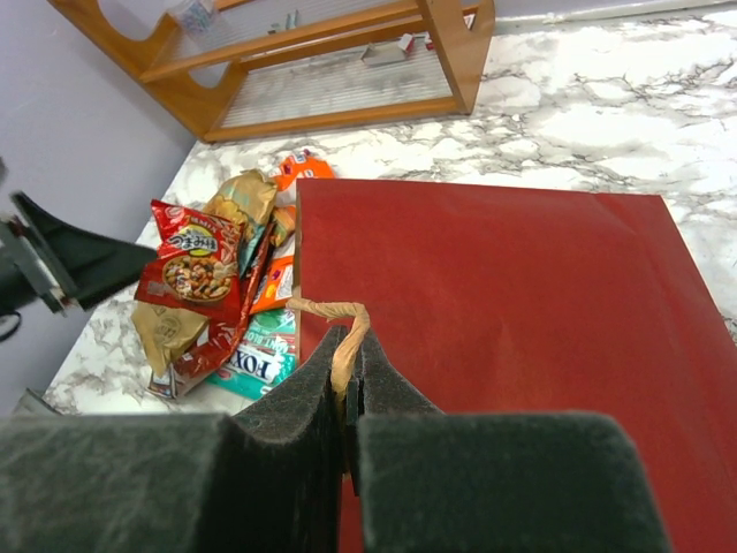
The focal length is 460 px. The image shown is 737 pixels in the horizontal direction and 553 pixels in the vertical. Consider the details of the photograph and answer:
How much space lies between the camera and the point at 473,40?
558 millimetres

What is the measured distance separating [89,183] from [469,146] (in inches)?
24.23

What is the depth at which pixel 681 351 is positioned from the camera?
0.25 meters

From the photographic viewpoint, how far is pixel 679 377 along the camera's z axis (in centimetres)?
23.7

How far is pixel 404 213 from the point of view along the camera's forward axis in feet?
0.83

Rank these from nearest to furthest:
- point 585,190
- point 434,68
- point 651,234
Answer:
point 651,234, point 585,190, point 434,68

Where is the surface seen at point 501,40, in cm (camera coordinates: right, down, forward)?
(17.7, -32.2, 60.9)

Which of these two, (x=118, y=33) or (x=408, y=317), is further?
(x=118, y=33)

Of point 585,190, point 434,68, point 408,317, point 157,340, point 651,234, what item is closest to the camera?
point 408,317

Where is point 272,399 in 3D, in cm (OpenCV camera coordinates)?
(-1.9, 2.3, 8.5)

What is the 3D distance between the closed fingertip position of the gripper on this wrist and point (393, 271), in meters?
0.08

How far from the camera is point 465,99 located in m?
0.55

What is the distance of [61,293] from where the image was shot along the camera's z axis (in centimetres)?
38.4

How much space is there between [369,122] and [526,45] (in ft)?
0.75

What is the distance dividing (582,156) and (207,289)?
422mm

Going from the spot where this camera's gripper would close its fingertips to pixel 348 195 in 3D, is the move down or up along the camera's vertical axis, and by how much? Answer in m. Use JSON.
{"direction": "up", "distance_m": 0.065}

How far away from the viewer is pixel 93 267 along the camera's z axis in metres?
0.40

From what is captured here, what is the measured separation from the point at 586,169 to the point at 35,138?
759mm

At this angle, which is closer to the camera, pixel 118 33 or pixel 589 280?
pixel 589 280

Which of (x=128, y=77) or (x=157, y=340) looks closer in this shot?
(x=157, y=340)

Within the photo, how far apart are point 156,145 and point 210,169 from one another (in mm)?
129

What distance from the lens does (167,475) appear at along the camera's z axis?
0.03 metres

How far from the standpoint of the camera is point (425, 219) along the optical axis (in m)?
0.26

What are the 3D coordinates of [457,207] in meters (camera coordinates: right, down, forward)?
(0.052, -0.042, 0.269)

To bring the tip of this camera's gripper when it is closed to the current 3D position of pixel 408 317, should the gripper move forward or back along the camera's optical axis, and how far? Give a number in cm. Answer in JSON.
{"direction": "forward", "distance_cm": 6.1}

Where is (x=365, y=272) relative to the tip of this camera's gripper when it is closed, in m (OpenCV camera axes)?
(0.004, -0.021, 0.069)

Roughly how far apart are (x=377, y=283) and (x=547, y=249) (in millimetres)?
112
